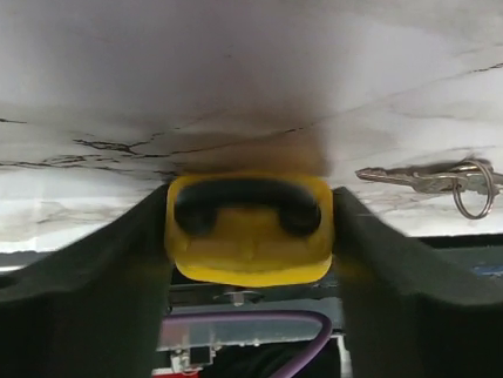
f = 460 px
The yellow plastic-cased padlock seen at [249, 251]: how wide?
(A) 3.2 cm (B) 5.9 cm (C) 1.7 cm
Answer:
A
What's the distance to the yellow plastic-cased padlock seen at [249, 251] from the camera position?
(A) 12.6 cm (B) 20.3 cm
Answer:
A
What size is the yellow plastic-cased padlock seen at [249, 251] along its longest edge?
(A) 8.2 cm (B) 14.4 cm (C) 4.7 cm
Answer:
C
